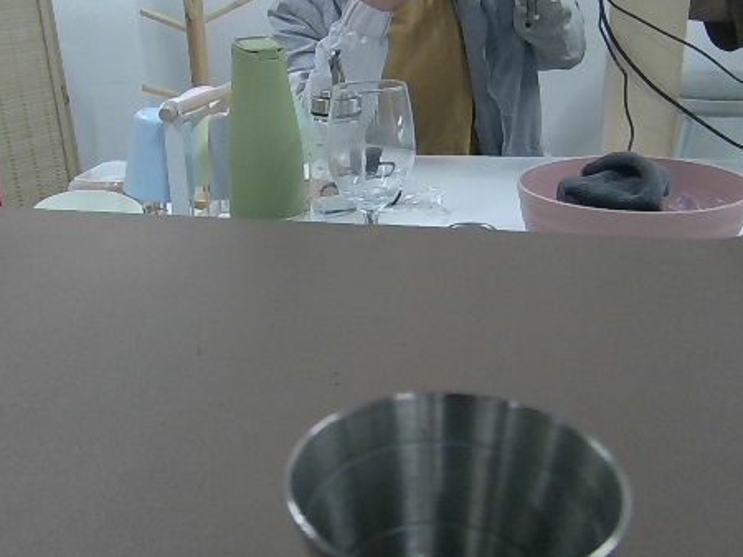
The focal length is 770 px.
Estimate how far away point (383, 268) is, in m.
0.51
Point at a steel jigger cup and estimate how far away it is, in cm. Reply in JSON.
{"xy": [456, 528], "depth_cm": 13.3}
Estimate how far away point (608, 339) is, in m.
0.40
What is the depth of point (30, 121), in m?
1.84
